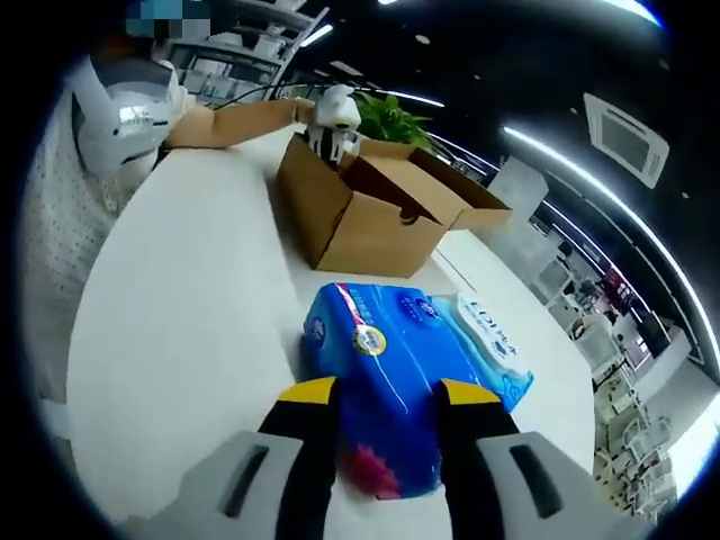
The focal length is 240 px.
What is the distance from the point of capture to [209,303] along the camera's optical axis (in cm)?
14.1

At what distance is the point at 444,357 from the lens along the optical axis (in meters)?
0.128

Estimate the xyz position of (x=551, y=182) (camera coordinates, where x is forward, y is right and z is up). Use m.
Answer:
(3.766, 3.616, 1.938)

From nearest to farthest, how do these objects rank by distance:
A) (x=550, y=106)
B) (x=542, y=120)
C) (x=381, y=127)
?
(x=381, y=127), (x=550, y=106), (x=542, y=120)

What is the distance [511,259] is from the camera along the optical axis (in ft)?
3.681

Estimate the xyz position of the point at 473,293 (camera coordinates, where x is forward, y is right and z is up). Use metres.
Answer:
(0.442, 0.182, -0.037)

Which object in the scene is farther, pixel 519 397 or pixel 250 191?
pixel 250 191

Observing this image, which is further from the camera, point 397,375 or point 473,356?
point 473,356

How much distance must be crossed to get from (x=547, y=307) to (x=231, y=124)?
2685 mm

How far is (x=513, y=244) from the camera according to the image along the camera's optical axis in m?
1.124

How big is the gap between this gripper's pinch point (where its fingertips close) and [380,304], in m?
0.041

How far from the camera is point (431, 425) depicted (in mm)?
88

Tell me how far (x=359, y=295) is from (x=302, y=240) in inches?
6.44

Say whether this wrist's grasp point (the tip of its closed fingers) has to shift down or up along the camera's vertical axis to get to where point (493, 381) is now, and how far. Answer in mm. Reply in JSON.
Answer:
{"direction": "down", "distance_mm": 32}

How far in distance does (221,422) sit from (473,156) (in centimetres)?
534.1

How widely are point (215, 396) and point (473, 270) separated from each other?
1.913 feet

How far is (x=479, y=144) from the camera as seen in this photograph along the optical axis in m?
4.147

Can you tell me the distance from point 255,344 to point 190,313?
0.178 feet

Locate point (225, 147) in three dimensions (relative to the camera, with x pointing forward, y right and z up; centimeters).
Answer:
(38.4, -34.2, 27.9)

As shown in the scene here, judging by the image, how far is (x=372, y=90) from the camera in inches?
163.16

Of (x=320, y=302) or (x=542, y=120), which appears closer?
(x=320, y=302)

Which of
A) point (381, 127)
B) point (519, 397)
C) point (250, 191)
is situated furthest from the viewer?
point (381, 127)

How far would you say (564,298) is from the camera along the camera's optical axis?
2.072 metres

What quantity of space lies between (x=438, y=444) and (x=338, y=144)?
45.6cm

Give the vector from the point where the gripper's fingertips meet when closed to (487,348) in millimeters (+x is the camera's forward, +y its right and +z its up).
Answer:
(52, 79, -7)

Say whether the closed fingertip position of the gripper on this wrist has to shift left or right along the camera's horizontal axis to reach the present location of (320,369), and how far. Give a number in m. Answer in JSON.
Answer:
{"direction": "left", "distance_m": 0.047}

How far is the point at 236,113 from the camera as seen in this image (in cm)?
32.1
